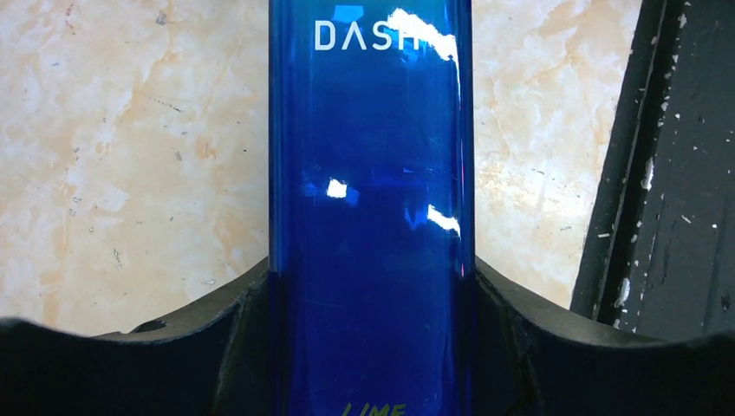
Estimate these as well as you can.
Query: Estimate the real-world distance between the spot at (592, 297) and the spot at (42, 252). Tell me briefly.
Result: Around 28.7 cm.
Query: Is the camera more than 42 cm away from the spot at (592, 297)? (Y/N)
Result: N
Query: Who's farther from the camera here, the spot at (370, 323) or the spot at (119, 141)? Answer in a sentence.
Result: It's the spot at (119, 141).
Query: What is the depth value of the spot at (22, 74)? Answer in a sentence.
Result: It's about 21.4 cm away.
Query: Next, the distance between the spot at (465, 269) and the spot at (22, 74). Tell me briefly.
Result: Best guess: 27.1 cm.
